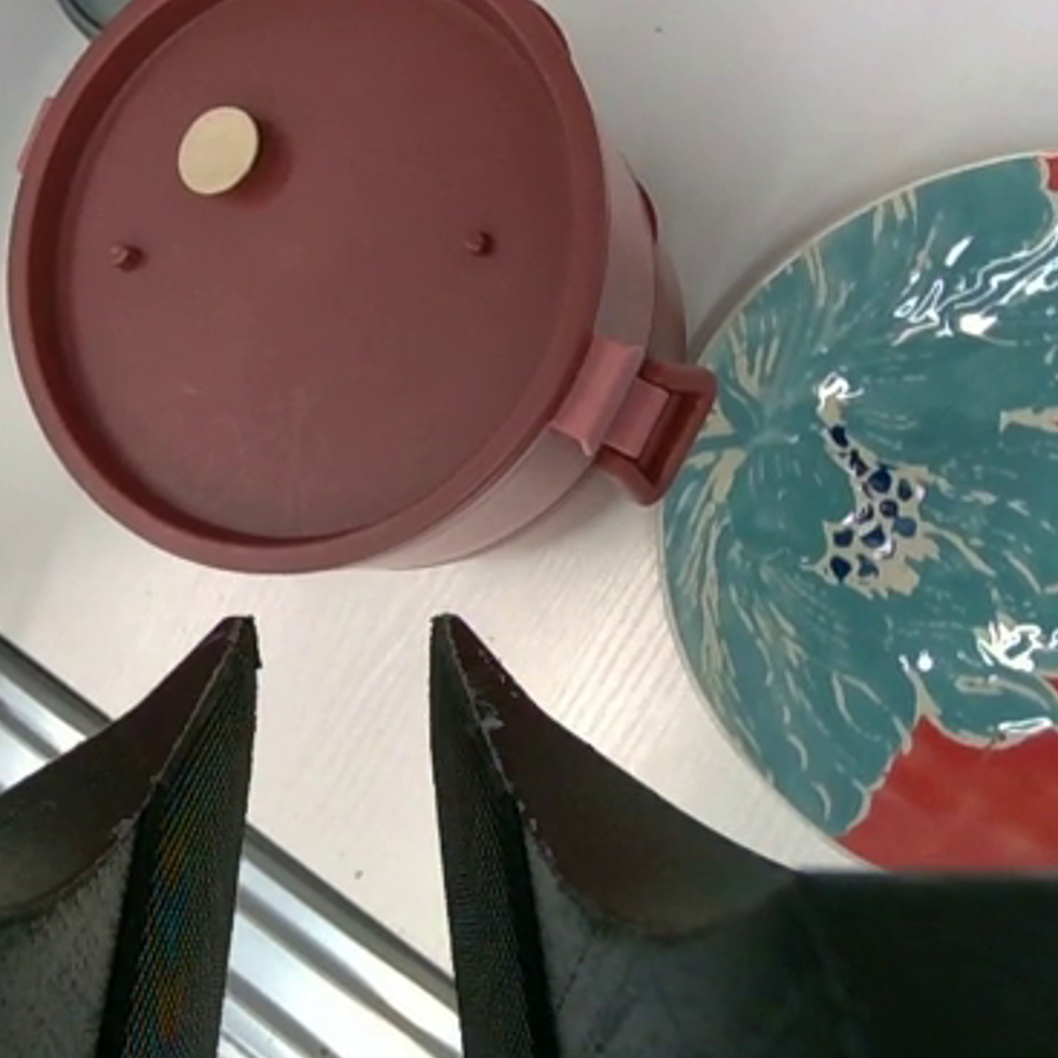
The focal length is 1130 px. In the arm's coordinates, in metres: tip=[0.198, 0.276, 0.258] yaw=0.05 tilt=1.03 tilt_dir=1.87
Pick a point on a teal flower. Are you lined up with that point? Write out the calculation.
Teal flower: pixel (898, 546)
Going straight down, the gripper lands at: (624, 610)
Error right in the picture ≈ 0.084 m
Error up in the picture ≈ 0.020 m
Picture right, in the arm's axes = (cos(yaw), sin(yaw)) = (cos(0.05), sin(0.05)) = (0.999, 0.050)
Picture up, in the arm's axes = (-sin(yaw), cos(yaw)) = (-0.050, 0.999)
Move = error right * picture right + error up * picture up = 0.084 * (0.999, 0.050) + 0.020 * (-0.050, 0.999) = (0.083, 0.024) m
New position = tip + move = (0.198, 0.276) + (0.083, 0.024) = (0.281, 0.300) m
Distance to move = sqrt(0.083^2 + 0.024^2) = 0.086 m
Lined up (within 0.02 m)? 0.086 >= 0.02, so no
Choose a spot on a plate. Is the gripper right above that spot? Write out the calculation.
Plate: pixel (975, 511)
Going straight down, the gripper lands at: (624, 610)
Error right in the picture ≈ 0.106 m
Error up in the picture ≈ 0.030 m
Picture right, in the arm's axes = (cos(yaw), sin(yaw)) = (cos(0.05), sin(0.05)) = (0.999, 0.050)
Picture up, in the arm's axes = (-sin(yaw), cos(yaw)) = (-0.050, 0.999)
Move = error right * picture right + error up * picture up = 0.106 * (0.999, 0.050) + 0.030 * (-0.050, 0.999) = (0.104, 0.035) m
New position = tip + move = (0.198, 0.276) + (0.104, 0.035) = (0.302, 0.311) m
Distance to move = sqrt(0.104^2 + 0.035^2) = 0.110 m
Lined up (within 0.02 m)? 0.110 >= 0.02, so no
